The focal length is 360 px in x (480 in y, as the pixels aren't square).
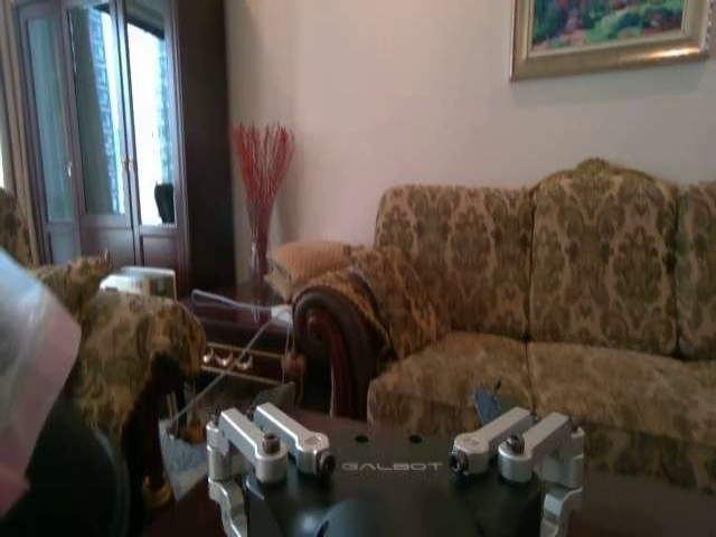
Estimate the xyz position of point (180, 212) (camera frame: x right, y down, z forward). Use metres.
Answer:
(-1.089, -0.271, 2.174)

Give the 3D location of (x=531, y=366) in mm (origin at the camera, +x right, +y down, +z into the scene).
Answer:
(613, 255, 1309)

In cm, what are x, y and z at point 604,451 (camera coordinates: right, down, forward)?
(65.5, 36.4, 97.5)

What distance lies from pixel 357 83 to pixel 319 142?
0.351 metres

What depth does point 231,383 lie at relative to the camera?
1603 mm

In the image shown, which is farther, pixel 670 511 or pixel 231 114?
pixel 231 114

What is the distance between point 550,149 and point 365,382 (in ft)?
4.304

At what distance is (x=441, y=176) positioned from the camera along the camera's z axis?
2.016m

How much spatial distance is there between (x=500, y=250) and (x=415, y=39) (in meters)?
1.014

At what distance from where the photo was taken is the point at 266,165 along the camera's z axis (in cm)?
226.0

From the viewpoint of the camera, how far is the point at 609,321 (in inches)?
57.69

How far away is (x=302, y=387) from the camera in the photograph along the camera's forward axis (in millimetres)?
1408

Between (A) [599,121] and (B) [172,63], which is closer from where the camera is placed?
(A) [599,121]

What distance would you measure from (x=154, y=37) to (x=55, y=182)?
1289 mm

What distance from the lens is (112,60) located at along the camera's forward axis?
2.270m

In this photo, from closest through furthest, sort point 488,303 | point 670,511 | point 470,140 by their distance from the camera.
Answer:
point 670,511
point 488,303
point 470,140

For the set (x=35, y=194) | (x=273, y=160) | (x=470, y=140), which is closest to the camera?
(x=470, y=140)

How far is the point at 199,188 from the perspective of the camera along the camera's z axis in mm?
2250

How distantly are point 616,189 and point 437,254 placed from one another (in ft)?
2.511

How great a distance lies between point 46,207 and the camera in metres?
2.719

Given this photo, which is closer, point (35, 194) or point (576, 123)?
point (576, 123)

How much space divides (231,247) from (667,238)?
2383mm

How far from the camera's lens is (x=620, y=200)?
4.943 feet
